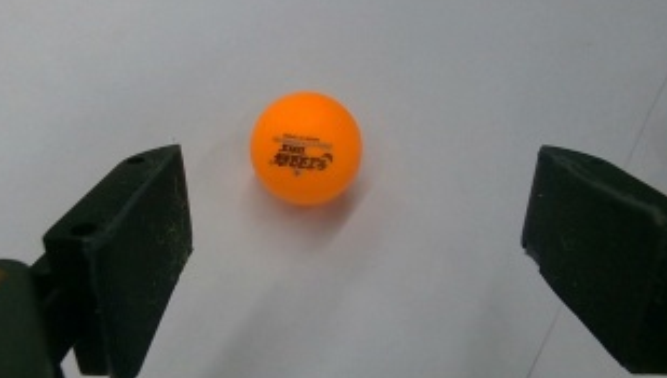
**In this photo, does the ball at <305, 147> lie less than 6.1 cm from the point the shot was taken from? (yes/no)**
no

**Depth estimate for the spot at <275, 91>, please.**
That's 20.9 cm.

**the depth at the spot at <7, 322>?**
Its depth is about 6.0 cm.

